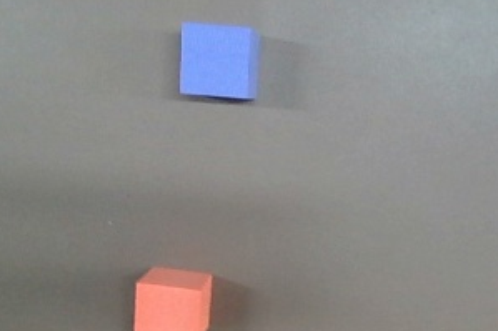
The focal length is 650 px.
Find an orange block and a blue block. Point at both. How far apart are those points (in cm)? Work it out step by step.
Orange block: at (174, 298), depth: about 61.5 cm
Blue block: at (219, 54), depth: about 55.8 cm
Gap in the image plane: about 22.2 cm
Depth gap = 61.5 - 55.8 = 5.7 cm
Straight-line distance = sqrt(gap in the image plane^2 + depth gap^2) = sqrt(22.2^2 + 5.7^2) = 22.9 cm
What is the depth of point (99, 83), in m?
0.624
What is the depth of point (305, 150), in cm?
63.7
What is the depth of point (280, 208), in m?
0.652
